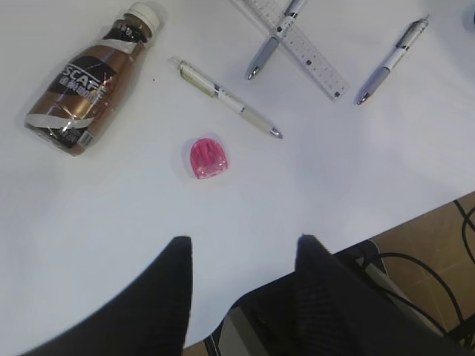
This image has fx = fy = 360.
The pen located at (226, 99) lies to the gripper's left.
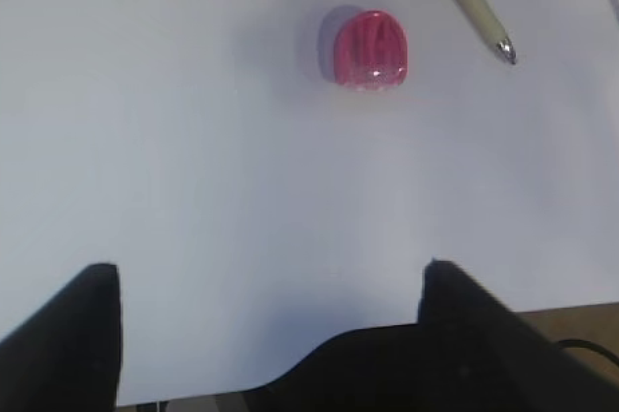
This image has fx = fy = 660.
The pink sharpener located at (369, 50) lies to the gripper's right.
